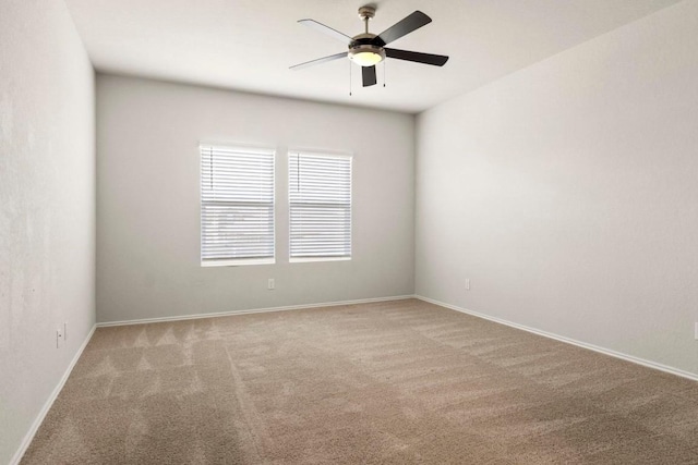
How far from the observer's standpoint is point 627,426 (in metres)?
2.18

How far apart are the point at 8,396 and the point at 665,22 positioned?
15.5 ft

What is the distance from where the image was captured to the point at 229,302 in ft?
16.1

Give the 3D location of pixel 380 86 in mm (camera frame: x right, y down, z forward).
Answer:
(372, -1748, 4730)

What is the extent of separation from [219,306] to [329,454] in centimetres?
333

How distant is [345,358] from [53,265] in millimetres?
2185

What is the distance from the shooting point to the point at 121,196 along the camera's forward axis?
4.42 m

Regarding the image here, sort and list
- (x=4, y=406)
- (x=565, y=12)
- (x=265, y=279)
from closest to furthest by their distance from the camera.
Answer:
1. (x=4, y=406)
2. (x=565, y=12)
3. (x=265, y=279)

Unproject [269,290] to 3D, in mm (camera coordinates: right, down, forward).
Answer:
(-1020, 746, 5105)

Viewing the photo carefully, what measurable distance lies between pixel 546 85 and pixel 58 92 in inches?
165

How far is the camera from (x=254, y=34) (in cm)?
340

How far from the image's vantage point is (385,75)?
4383 mm

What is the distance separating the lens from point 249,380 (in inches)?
111

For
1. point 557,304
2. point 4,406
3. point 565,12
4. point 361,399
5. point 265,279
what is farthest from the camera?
point 265,279

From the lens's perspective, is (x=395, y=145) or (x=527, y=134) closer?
(x=527, y=134)

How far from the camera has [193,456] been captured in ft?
6.17

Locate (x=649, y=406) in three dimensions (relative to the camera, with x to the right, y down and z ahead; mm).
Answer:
(1840, 1068, 2422)

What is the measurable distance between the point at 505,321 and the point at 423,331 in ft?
3.40

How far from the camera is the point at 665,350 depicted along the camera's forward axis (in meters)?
3.02

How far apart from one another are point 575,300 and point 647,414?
1.50m

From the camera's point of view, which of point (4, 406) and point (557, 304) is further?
point (557, 304)

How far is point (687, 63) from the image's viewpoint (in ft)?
9.50

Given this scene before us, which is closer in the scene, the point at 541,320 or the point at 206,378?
the point at 206,378
